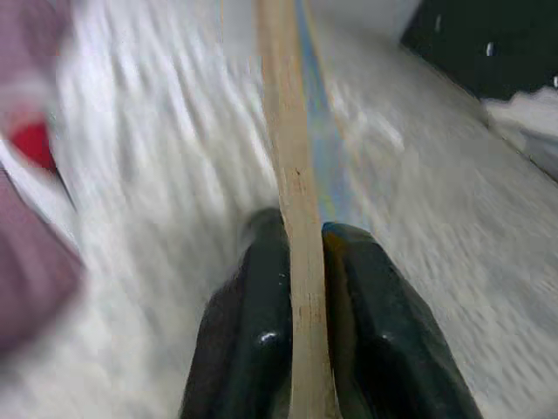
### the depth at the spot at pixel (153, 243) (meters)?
Approximately 0.215 meters

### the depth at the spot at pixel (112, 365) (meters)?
Approximately 0.154 meters

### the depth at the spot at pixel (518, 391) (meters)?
Approximately 0.240 meters

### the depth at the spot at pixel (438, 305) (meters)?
Approximately 0.279 meters

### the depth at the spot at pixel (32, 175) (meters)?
Approximately 0.189 meters

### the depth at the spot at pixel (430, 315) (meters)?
Approximately 0.063 meters

